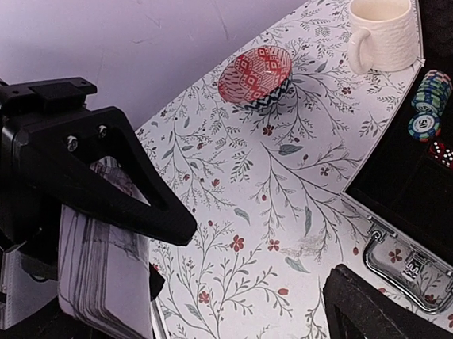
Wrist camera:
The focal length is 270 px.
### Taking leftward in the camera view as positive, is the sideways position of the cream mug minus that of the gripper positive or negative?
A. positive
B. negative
B

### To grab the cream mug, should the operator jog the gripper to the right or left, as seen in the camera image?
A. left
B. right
B

